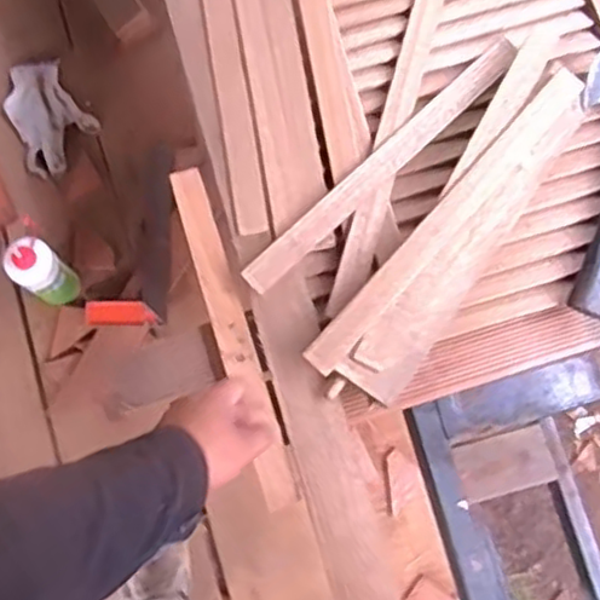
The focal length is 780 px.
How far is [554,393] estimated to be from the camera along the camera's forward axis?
87.2 cm

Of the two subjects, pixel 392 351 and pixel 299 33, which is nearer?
pixel 392 351

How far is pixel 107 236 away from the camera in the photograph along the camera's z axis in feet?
4.121

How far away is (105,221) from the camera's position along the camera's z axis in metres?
1.263

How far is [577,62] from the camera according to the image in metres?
0.849

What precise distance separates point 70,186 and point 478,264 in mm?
750

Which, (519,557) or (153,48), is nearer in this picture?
(153,48)

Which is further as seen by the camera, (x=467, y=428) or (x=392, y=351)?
(x=467, y=428)

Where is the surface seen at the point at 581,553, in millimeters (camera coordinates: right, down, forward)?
(445, 400, 1262)

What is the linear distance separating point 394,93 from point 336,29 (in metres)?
0.100

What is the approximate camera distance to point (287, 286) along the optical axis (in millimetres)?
807

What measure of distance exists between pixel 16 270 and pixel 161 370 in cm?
37.9

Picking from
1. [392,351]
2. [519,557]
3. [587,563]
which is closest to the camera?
[392,351]

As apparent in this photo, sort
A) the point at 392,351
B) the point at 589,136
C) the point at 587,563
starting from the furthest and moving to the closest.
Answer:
the point at 587,563 > the point at 589,136 > the point at 392,351

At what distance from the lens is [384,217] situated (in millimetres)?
802

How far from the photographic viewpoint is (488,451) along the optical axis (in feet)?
4.083

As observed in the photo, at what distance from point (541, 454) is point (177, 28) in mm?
837

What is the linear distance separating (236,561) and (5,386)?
448mm

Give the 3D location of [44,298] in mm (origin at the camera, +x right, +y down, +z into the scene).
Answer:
(-398, -3, 1212)

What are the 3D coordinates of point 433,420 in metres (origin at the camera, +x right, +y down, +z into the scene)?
(0.147, 0.132, 0.870)

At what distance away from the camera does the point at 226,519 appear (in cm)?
122.1

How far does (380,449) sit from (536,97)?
2.072 feet

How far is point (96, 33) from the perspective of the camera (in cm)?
129.8
